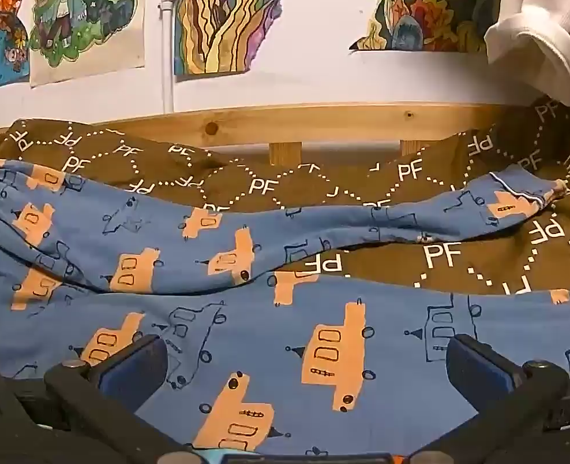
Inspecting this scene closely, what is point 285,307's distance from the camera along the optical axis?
0.335 metres

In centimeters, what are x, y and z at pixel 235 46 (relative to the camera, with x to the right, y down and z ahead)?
(-8.4, -30.2, 66.1)

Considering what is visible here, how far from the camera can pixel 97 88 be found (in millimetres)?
706

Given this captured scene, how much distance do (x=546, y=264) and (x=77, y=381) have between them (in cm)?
34.0

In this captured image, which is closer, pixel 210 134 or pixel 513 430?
pixel 513 430

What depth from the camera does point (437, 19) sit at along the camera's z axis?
0.608 meters

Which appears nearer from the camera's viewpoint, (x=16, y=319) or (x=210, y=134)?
(x=16, y=319)

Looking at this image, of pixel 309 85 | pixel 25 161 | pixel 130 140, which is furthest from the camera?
pixel 309 85

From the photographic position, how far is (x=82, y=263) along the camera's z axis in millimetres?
387

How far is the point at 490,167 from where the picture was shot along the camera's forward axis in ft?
1.563

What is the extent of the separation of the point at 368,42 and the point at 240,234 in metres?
0.407

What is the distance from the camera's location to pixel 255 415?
0.812 ft

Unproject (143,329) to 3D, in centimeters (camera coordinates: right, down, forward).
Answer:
(-11.3, 7.7, 32.8)

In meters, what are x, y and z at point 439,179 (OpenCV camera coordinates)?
(0.190, -0.065, 0.508)

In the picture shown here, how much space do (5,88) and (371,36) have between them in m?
0.728

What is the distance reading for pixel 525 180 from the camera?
0.380m

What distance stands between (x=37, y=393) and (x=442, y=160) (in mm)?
522

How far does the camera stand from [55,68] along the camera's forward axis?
0.705 m

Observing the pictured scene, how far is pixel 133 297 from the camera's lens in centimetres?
36.3

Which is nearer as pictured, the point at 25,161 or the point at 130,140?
the point at 25,161

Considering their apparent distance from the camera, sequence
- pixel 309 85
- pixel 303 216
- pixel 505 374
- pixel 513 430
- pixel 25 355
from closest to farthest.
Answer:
1. pixel 513 430
2. pixel 505 374
3. pixel 25 355
4. pixel 303 216
5. pixel 309 85

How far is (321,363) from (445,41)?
0.565 m

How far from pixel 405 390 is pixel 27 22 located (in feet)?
2.983
